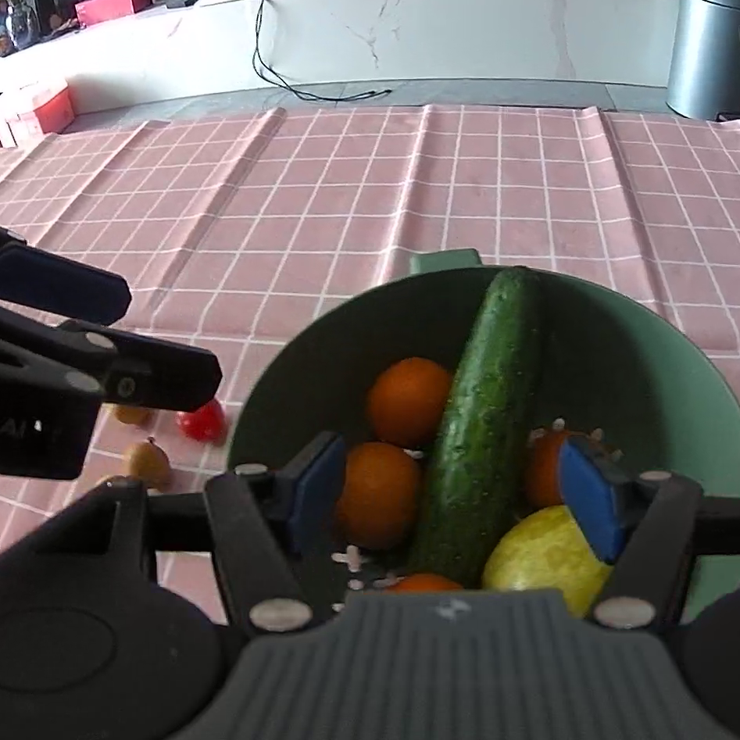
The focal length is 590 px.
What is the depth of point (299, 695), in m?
0.043
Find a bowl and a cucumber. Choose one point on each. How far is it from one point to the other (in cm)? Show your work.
Bowl: at (621, 371), depth ≈ 26.3 cm
Cucumber: at (470, 498), depth ≈ 22.1 cm
Offset across the image ≈ 8.4 cm
Depth offset = 26.3 − 22.1 = 4.2 cm
Straight-line distance = √(offset across the image² + depth offset²) = √(8.4² + 4.2²) = 9.4 cm
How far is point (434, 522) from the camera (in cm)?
22.1
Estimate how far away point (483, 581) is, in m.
0.204
